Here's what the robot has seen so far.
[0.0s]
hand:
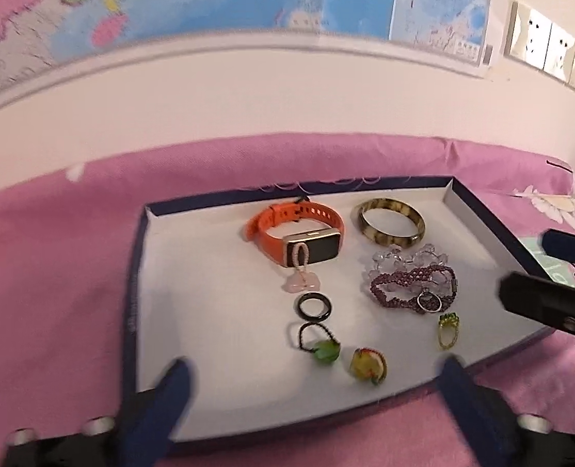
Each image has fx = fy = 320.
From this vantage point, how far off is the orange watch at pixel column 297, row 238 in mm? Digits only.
214

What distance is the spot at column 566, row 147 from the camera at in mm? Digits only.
414

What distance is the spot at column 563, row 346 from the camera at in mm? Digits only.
167

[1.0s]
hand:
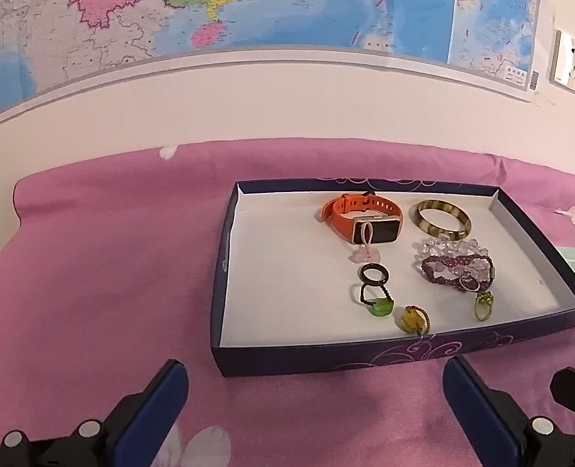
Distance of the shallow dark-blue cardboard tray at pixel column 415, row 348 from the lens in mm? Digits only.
163

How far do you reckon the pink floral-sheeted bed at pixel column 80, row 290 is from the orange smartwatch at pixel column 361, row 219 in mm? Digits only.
248

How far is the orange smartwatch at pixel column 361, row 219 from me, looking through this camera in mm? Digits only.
255

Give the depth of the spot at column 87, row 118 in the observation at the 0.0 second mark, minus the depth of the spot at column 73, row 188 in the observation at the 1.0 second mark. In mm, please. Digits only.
-93

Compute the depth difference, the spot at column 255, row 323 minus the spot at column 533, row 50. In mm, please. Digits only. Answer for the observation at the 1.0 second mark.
-75

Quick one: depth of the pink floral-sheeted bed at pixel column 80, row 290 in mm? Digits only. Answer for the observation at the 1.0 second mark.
228

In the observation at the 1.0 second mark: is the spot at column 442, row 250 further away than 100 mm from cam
Yes

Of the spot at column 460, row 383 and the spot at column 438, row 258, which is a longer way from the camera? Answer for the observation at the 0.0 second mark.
spot at column 438, row 258

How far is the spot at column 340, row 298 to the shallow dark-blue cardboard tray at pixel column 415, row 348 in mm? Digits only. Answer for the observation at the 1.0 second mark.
69

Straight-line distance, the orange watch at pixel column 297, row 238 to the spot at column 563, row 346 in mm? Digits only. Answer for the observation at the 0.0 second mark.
230

